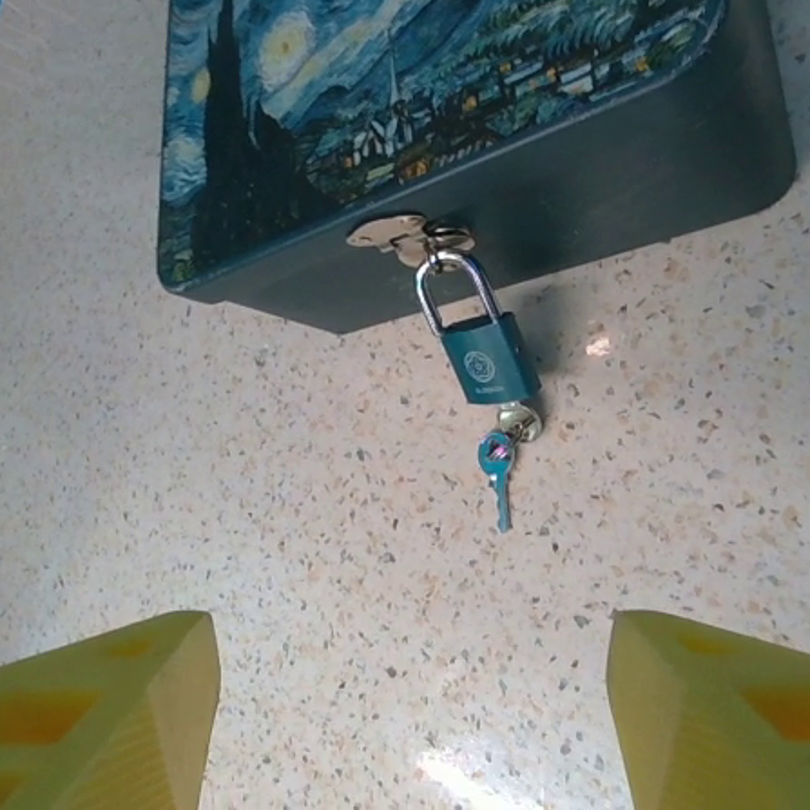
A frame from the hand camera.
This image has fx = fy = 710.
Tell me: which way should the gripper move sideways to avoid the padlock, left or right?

left

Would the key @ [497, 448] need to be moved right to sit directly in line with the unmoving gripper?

no

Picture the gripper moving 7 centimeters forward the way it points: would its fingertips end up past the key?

no

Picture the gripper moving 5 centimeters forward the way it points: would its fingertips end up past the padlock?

no

